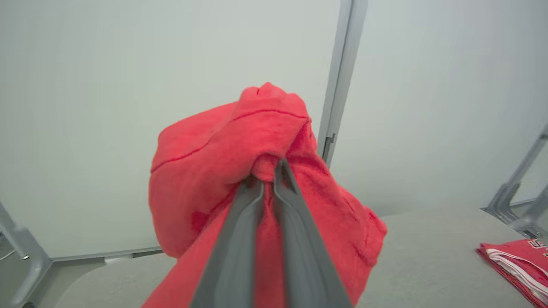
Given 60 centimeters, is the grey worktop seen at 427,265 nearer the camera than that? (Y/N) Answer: Y
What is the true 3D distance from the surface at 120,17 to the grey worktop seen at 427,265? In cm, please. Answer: approximately 83 centimeters
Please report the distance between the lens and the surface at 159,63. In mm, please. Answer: approximately 477 millimeters
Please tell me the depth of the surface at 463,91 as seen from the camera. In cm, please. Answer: approximately 68 centimeters
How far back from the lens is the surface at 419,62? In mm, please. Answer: approximately 596 millimeters
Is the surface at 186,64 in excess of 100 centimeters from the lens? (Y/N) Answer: N
